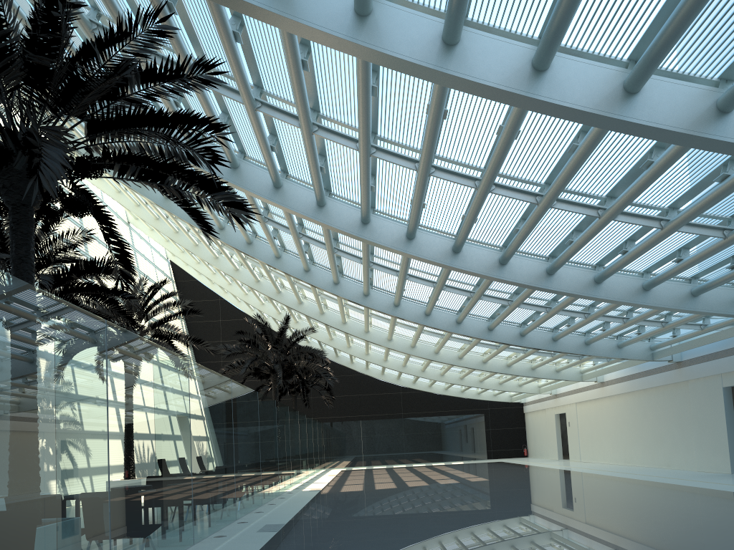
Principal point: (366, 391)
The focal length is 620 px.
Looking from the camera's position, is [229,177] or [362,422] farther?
[362,422]

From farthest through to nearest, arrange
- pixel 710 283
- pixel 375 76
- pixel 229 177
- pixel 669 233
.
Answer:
pixel 229 177 > pixel 710 283 > pixel 669 233 > pixel 375 76

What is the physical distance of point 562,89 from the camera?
6361mm

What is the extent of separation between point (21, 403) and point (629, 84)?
20.6 feet

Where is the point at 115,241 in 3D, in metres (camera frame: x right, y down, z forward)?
(-3.53, -2.09, 8.75)

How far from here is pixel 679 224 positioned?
9095mm

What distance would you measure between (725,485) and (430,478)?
10.5 metres

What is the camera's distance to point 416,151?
9.62 meters

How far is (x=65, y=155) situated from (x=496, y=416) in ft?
109

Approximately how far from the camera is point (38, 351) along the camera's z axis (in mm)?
4860

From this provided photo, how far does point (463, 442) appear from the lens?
3555 cm

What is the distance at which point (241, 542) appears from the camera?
899 centimetres

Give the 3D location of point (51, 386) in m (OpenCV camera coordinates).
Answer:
(-2.54, -0.04, 5.04)

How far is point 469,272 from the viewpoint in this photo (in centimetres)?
1246

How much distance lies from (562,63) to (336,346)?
24.6 meters

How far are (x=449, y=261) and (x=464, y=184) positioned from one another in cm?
295

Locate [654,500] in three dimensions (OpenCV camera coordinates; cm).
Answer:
(535, 203, 1161)

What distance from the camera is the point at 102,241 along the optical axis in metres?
26.6

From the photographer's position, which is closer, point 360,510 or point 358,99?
point 358,99

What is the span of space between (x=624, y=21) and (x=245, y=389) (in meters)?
9.47

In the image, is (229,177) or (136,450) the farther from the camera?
(229,177)

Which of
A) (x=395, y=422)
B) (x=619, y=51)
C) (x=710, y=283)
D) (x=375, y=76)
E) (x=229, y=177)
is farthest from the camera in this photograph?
(x=395, y=422)

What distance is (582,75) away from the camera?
20.9 ft
